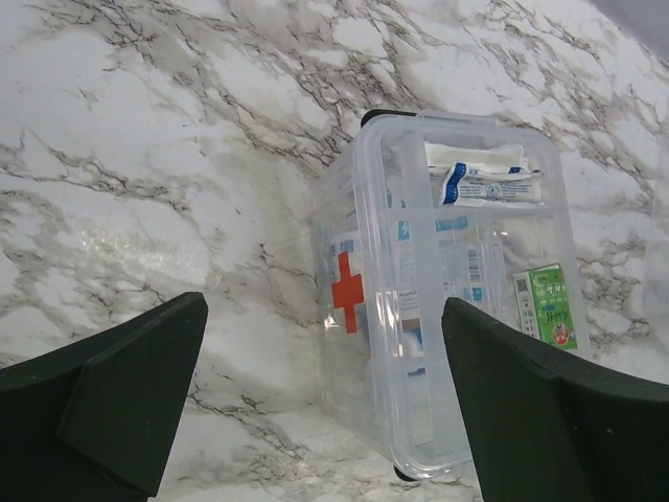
**Please give distance of the spot at pixel 553,159 from the spot at pixel 84,133.
(A) 6.5 inches
(B) 13.6 inches**
B

**Need the camera-distance difference: the spot at pixel 186,107 minus the spot at pixel 4,192.
(A) 3.5 inches
(B) 2.1 inches**
B

**For this image, is the spot at pixel 553,159 less than 20 inches away from the camera?
(A) Yes
(B) No**
A

**Give me the range from the camera to the spot at pixel 329,247.
(A) 21.4 inches
(B) 36.1 inches
(C) 60.8 inches
(D) 12.7 inches**
D

**From where this photo was taken, how far away is the spot at pixel 84,133?
(A) 11.7 inches
(B) 8.1 inches**
A

**Who's farther from the camera here, the spot at pixel 266,337 or the spot at pixel 152,322?
(A) the spot at pixel 266,337
(B) the spot at pixel 152,322**
A

